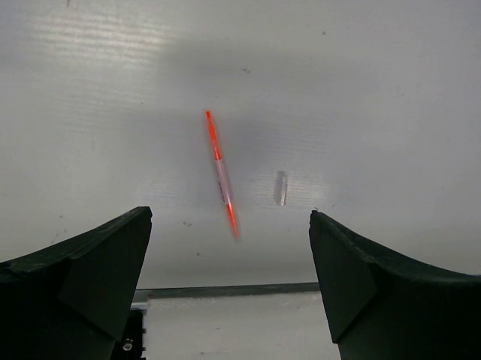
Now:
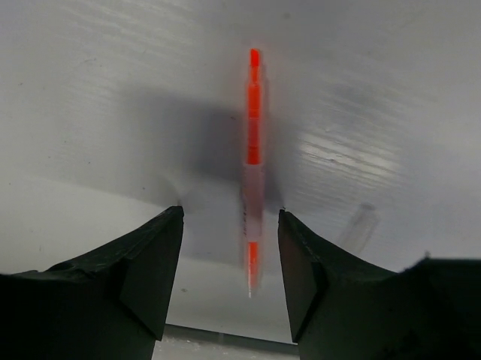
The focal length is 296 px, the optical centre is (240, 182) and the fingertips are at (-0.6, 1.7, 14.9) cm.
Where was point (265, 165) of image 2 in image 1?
[224, 158]
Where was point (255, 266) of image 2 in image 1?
[234, 221]
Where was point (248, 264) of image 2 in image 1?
[229, 221]
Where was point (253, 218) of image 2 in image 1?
[226, 189]
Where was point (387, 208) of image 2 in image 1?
[292, 171]
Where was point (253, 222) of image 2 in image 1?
[226, 192]
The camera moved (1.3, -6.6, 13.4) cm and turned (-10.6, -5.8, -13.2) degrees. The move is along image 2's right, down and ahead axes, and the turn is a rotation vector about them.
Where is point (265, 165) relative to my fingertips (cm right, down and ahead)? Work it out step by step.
Match in image 1: (224, 158)
Lens distortion: small
Without the rotation = (224, 158) rotated by (10.6, 5.8, 13.2) degrees = (266, 102)
Disparity in y = 102 - 165 = -63 px
Pixels from centre = 102 - 182 = -80 px
Depth = (focal length * move down - pixels from centre * move ahead) / disparity = (296 * (-6.6) - (-80) * 13.4) / (-63) = (-1953.6 - (-1072)) / (-63) = -881.6 / (-63) = 14.0 cm
Right of the camera = (x - centre x) * depth / focal length = (265 - 240) * 14.0 / 296 = 1.2 cm
Down from the camera = (y - centre y) * depth / focal length = (165 - 182) * 14.0 / 296 = -0.8 cm
From the fingertips = (right, down, depth) - fingertips = (1.2, -0.8, 14.0) - (-0.6, 1.7, 14.9) = (1.8, -2.5, -0.9) cm
Would the fingertips close on that exact spot? no
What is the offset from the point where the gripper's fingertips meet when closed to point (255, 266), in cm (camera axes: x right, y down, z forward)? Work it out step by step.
Match in image 1: (234, 221)
Lens distortion: small
Without the rotation = (234, 221) rotated by (10.6, 5.8, 13.2) degrees = (261, 168)
Disparity in y = 168 - 266 = -98 px
Pixels from centre = 168 - 182 = -14 px
Depth = (focal length * move down - pixels from centre * move ahead) / disparity = (296 * (-6.6) - (-14) * 13.4) / (-98) = (-1953.6 - (-187.6)) / (-98) = -1766 / (-98) = 18.0 cm
Right of the camera = (x - centre x) * depth / focal length = (255 - 240) * 18.0 / 296 = 0.9 cm
Down from the camera = (y - centre y) * depth / focal length = (266 - 182) * 18.0 / 296 = 5.1 cm
From the fingertips = (right, down, depth) - fingertips = (0.9, 5.1, 18.0) - (-0.6, 1.7, 14.9) = (1.5, 3.4, 3.1) cm
Would the fingertips close on that exact spot? no
